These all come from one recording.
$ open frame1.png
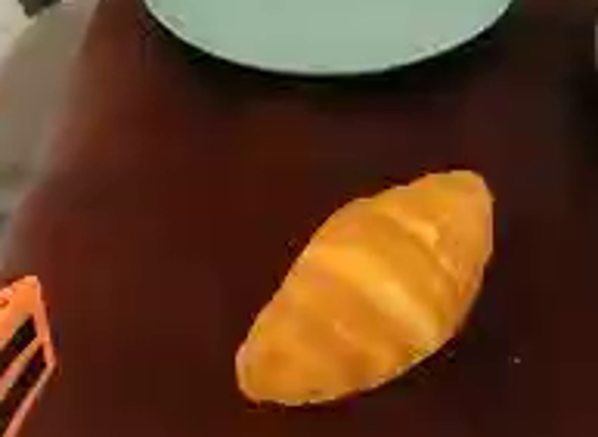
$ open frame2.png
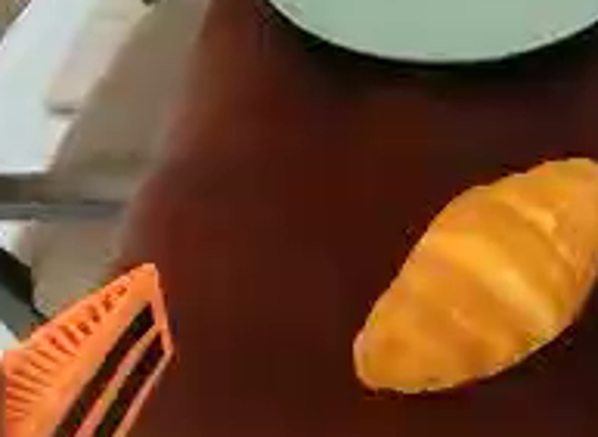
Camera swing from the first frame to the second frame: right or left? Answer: left
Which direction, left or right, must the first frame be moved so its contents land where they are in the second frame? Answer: right
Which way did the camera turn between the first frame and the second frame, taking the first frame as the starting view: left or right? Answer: left
